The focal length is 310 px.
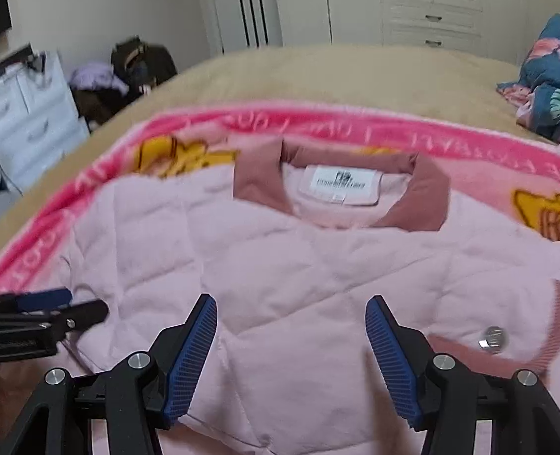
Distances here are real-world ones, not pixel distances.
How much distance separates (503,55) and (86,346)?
275.1 centimetres

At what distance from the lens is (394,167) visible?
1.126ft

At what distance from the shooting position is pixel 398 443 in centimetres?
11.0

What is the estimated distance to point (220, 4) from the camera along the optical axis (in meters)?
2.504

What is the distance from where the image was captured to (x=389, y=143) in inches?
17.00

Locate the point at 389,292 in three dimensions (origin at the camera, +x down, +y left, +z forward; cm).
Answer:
(3.9, -6.5, 17.0)

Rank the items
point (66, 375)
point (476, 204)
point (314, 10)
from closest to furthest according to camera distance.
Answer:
point (66, 375) < point (476, 204) < point (314, 10)

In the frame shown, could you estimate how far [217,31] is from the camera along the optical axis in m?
2.745

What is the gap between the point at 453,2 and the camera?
1493 millimetres

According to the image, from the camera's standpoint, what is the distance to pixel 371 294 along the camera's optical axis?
0.171 metres

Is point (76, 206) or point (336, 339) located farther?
point (76, 206)

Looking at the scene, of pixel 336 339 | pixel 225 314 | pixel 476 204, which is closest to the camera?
pixel 336 339

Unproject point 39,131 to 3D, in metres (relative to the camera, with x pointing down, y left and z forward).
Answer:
(-0.448, 1.146, 1.056)

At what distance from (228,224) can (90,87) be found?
161.2cm

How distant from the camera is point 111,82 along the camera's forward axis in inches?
54.11

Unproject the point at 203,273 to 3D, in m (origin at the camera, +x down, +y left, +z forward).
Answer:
(0.030, 0.051, 0.196)

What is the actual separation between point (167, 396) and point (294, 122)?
0.510 metres

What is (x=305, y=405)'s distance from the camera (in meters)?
0.130

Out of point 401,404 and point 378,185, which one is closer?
point 401,404

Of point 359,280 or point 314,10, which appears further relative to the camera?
point 314,10

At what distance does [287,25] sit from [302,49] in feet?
3.782

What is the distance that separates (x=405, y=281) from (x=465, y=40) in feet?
8.105

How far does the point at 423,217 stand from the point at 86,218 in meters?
0.343
